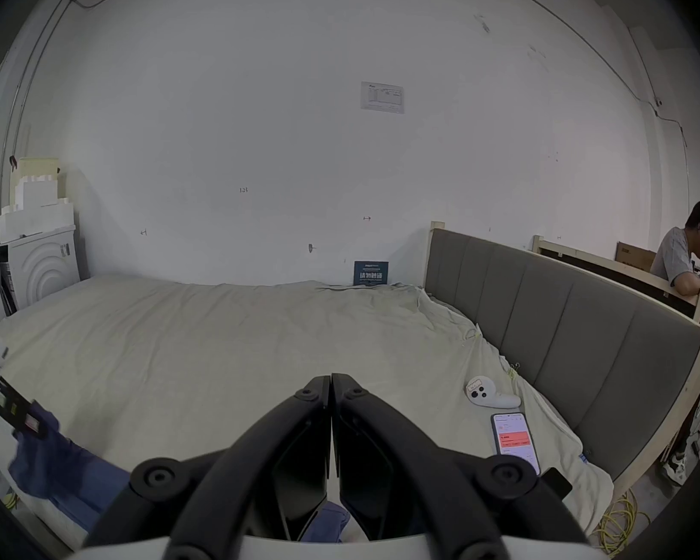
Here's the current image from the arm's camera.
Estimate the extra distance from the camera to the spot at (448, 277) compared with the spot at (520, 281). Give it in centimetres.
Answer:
40.3 cm.
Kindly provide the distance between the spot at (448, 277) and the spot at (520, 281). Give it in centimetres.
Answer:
40.6 cm.
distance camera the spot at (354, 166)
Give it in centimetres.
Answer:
108.6 cm.
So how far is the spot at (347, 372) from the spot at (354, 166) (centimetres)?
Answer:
93.4 cm.
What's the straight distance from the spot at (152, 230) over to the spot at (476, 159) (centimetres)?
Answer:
184.6 cm.
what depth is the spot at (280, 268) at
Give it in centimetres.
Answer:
118.8 cm.
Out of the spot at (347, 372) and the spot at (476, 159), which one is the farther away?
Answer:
The spot at (476, 159).
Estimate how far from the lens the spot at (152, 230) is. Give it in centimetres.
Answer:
103.4 cm.
